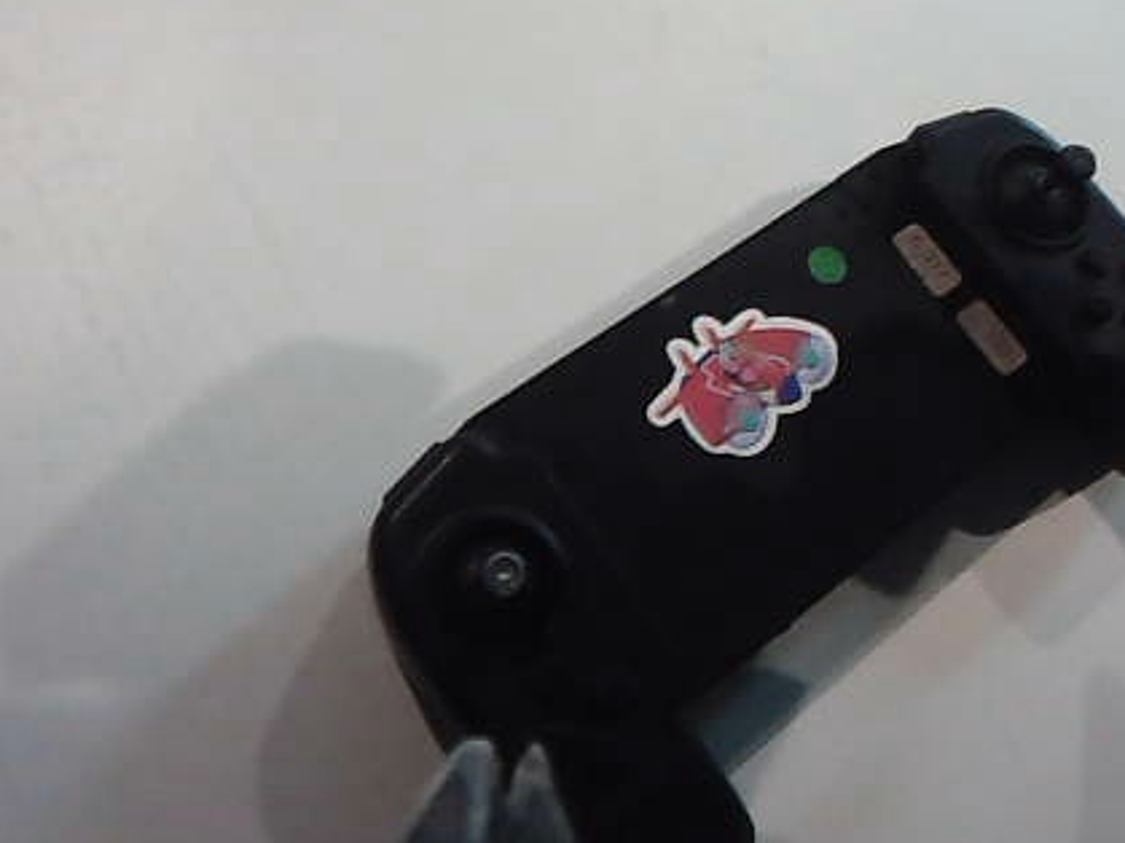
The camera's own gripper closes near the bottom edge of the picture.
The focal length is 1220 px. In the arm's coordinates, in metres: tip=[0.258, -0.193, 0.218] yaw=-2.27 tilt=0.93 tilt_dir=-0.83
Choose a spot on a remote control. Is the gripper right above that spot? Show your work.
Remote control: pixel (653, 506)
Going straight down, the gripper lands at: (413, 829)
Error right in the image ≈ 0.046 m
Error up in the image ≈ 0.066 m
Image right, in the arm's axes = (cos(yaw), sin(yaw)) = (cos(-2.27), sin(-2.27)) = (-0.644, -0.765)
Image up, in the arm's axes = (-sin(yaw), cos(yaw)) = (0.765, -0.644)
Move = error right · image right + error up · image up = 0.046 · (-0.644, -0.765) + 0.066 · (0.765, -0.644) = (0.021, -0.078) m
Goal = tip + move = (0.258, -0.193) + (0.021, -0.078) = (0.279, -0.271) m
Distance to move = √(0.021² + (-0.078)²) = 0.081 m
Lined up (within 0.02 m)? 0.081 ≥ 0.02, so no
